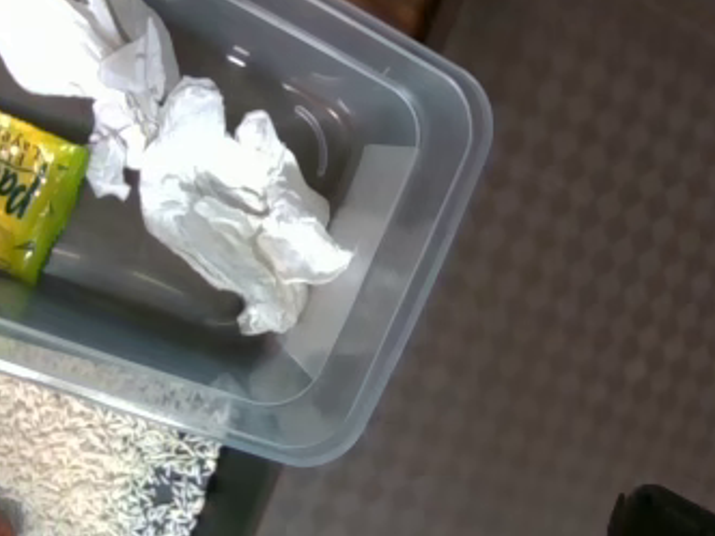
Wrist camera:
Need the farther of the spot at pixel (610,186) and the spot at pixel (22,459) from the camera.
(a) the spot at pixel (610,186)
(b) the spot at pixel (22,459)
a
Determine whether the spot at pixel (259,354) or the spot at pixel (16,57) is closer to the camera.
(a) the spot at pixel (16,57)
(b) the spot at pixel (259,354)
a
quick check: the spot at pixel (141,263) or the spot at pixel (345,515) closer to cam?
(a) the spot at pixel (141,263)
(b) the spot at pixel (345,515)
a
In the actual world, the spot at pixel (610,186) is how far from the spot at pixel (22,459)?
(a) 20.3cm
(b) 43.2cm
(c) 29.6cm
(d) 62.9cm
c
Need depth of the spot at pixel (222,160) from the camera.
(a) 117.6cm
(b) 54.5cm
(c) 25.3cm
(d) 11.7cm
c
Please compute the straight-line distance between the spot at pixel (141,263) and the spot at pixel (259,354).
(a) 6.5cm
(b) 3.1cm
a
